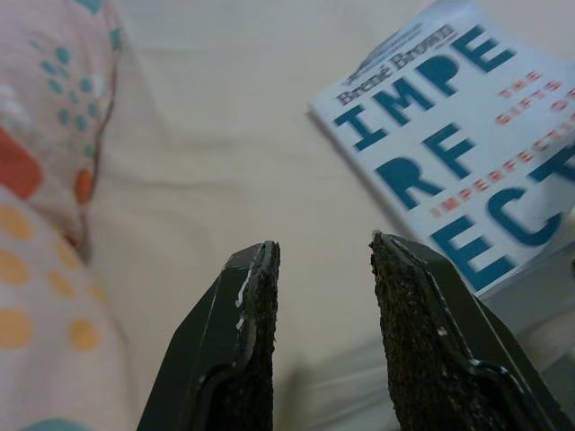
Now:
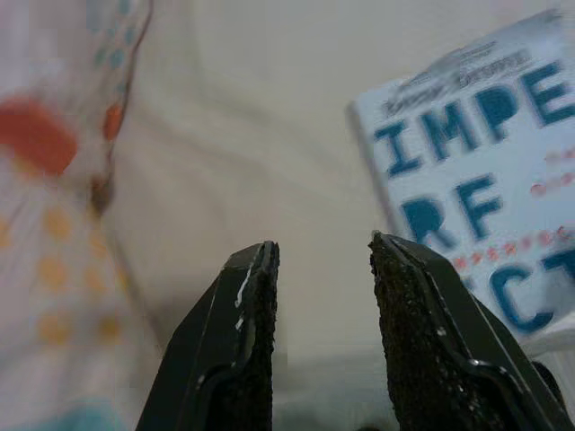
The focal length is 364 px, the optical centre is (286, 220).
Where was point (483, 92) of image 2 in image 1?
[423, 64]
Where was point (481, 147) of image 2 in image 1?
[436, 105]
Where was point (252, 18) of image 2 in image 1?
[205, 74]
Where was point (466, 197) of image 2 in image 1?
[436, 145]
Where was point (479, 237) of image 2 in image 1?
[461, 174]
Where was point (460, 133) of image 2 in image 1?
[413, 100]
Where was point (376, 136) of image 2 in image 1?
[339, 123]
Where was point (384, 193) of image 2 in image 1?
[358, 167]
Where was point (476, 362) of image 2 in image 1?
on the gripper
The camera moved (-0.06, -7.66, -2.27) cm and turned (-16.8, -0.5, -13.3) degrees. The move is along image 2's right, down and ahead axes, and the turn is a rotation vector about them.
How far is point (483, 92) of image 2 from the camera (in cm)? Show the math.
In image 1: (423, 64)
Lens distortion: small
Corrected for the turn = (423, 64) rotated by (16.8, 0.5, 13.3) degrees = (504, -38)
Shift in y = -38 - 92 = -130 px
Pixels from centre = -38 - 220 = -258 px
Depth = (focal length * move down - pixels from centre * move ahead) / shift = (364 * (-7.66) - (-258) * (-2.27)) / (-130) = (-2788.24 - 585.66) / (-130) = -3373.9 / (-130) = 26.0 cm
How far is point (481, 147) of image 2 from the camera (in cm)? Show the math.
In image 1: (436, 105)
Lens distortion: small
Corrected for the turn = (436, 105) rotated by (16.8, 0.5, 13.3) degrees = (500, 18)
Shift in y = 18 - 147 = -129 px
Pixels from centre = 18 - 220 = -202 px
Depth = (focal length * move down - pixels from centre * move ahead) / shift = (364 * (-7.66) - (-202) * (-2.27)) / (-129) = (-2788.24 - 458.54) / (-129) = -3246.78 / (-129) = 25.2 cm
